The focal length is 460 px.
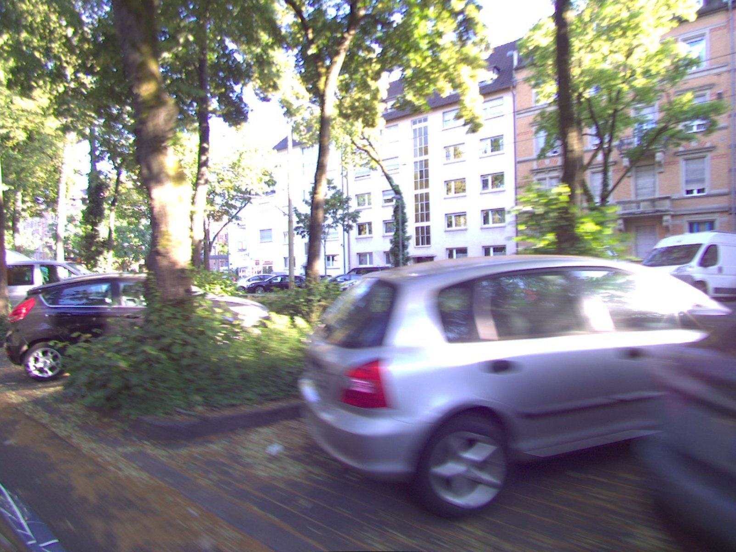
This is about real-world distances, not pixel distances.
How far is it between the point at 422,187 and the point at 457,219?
4.26 meters

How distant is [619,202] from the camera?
7.43 meters

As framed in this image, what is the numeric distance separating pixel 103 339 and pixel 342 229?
1538 inches

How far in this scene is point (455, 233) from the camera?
1469 inches

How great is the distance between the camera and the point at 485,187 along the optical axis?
38.9 meters

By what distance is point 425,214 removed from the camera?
39325 mm

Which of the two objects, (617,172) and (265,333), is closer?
(265,333)

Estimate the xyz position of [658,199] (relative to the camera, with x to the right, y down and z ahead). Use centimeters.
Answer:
(1777, -452, 2777)

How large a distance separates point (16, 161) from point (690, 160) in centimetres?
3730

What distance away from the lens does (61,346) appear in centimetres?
683

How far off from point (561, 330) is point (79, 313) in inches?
268

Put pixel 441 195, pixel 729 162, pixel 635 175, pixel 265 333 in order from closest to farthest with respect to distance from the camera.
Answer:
pixel 265 333
pixel 729 162
pixel 635 175
pixel 441 195

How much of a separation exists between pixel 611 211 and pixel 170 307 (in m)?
6.51

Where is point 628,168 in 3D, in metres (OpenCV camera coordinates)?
(16.54, -6.67, 28.92)

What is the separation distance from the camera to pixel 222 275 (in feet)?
17.8

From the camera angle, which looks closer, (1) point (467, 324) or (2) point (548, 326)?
(2) point (548, 326)

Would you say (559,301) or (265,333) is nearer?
(559,301)

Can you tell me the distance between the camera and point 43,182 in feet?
81.6

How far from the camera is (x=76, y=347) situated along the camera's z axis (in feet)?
22.6

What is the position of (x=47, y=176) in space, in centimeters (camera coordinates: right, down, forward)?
(-1726, -520, 2495)

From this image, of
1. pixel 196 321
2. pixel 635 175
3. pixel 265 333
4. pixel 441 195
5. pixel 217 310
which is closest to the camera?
pixel 196 321

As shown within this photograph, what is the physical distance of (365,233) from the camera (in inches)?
1842

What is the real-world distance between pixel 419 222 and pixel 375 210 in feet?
16.2
